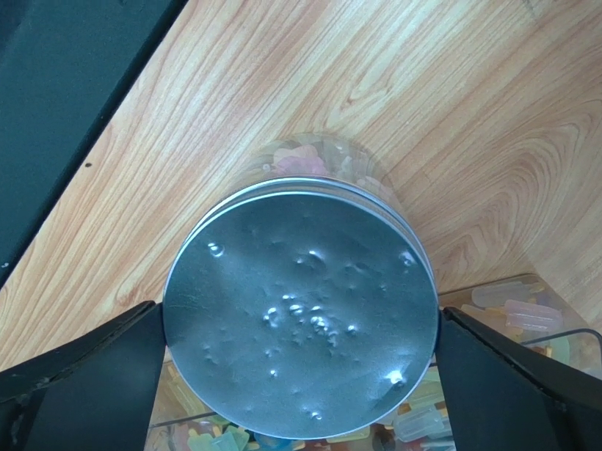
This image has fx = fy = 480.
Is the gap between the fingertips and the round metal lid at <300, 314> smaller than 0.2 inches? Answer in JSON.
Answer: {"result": false}
